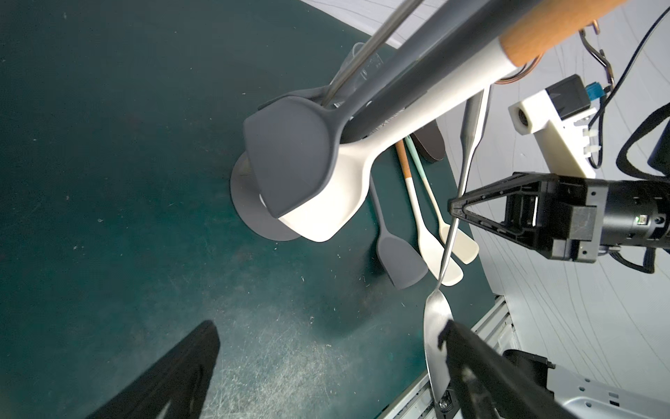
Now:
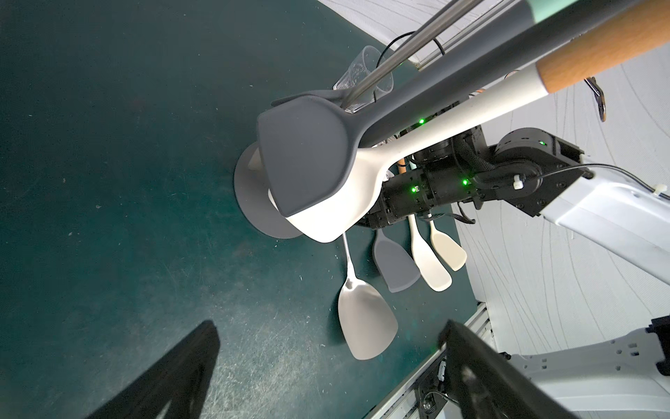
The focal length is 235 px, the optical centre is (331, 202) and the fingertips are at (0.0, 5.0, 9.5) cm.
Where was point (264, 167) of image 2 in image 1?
[252, 171]
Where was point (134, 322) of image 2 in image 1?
[139, 329]
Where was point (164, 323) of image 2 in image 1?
[167, 328]
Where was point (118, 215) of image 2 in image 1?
[120, 227]
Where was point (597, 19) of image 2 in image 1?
out of view
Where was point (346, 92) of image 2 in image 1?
[325, 89]
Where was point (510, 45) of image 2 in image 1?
[473, 23]
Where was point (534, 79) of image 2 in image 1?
[499, 54]
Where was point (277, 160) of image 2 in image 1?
[264, 162]
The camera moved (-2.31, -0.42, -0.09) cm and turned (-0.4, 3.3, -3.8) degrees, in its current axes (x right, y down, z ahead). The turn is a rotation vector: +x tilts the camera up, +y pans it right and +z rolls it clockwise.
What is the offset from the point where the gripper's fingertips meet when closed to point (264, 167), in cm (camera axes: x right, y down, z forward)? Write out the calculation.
Match in image 1: (252, 171)
Lens distortion: small
Corrected for the turn = (252, 171) rotated by (0.4, -3.3, 3.8) degrees = (239, 163)
Disparity in x = 239 − 264 = -25 px
Pixels from centre = 239 − 331 = -92 px
Depth = (focal length × move right − pixels from centre × move ahead) / disparity = (235 × (-2.31) − (-92) × (-0.09)) / (-25) = (-542.85 − 8.28) / (-25) = -551.13 / (-25) = 22.0 cm
Right of the camera ≈ -6.2 cm
Down from the camera ≈ -3.0 cm
From the fingertips = (right, down, depth) − fingertips = (-6.2, -3.0, 22.0) − (0.0, 5.0, 9.5) = (-6.2, -8.0, 12.5) cm
Would the fingertips close on that exact spot? no
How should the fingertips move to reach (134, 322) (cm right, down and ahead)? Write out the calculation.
Match in image 1: (139, 329)
Lens distortion: small
Corrected for the turn = (139, 329) rotated by (0.4, -3.3, 3.8) degrees = (108, 319)
Disparity in x = 108 − 134 = -26 px
Pixels from centre = 108 − 331 = -223 px
Depth = (focal length × move right − pixels from centre × move ahead) / disparity = (235 × (-2.31) − (-223) × (-0.09)) / (-26) = (-542.85 − 20.07) / (-26) = -562.92 / (-26) = 21.7 cm
Right of the camera ≈ -18.2 cm
Down from the camera ≈ 10.4 cm
From the fingertips = (right, down, depth) − fingertips = (-18.2, 10.4, 21.7) − (0.0, 5.0, 9.5) = (-18.2, 5.4, 12.2) cm
Would the fingertips close on that exact spot? no
